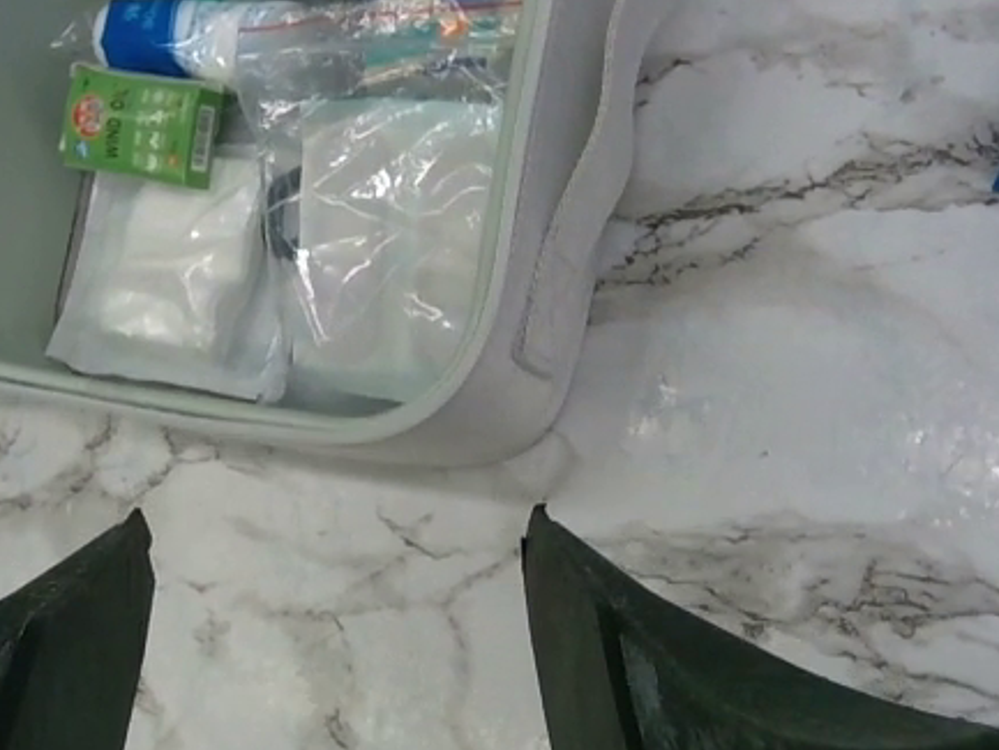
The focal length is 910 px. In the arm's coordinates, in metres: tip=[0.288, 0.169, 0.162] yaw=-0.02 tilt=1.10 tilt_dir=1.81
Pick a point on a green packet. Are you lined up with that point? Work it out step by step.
Green packet: at (148, 128)
Going straight down, the gripper lands at: (571, 555)
Error right in the picture ≈ -0.130 m
Error up in the picture ≈ 0.152 m
Picture right, in the arm's axes = (cos(yaw), sin(yaw)) = (cos(-0.02), sin(-0.02)) = (1.000, -0.020)
Picture up, in the arm's axes = (-sin(yaw), cos(yaw)) = (0.020, 1.000)
Move = error right * picture right + error up * picture up = -0.130 * (1.000, -0.020) + 0.152 * (0.020, 1.000) = (-0.127, 0.155) m
Goal = tip + move = (0.288, 0.169) + (-0.127, 0.155) = (0.161, 0.324) m
Distance to move = sqrt((-0.127)^2 + 0.155^2) = 0.200 m
Lined up (within 0.02 m)? 0.200 >= 0.02, so no
